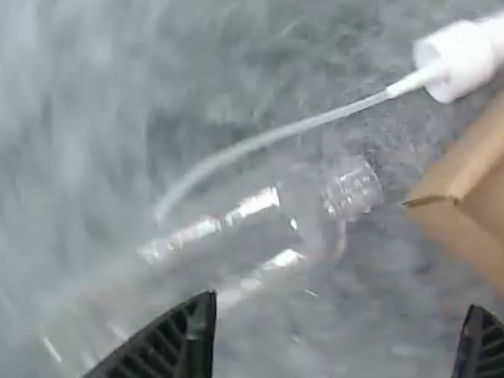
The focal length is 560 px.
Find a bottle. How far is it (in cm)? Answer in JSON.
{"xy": [250, 239], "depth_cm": 20.7}
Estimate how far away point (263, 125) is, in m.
0.21
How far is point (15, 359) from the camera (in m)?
0.20
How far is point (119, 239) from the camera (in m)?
0.20
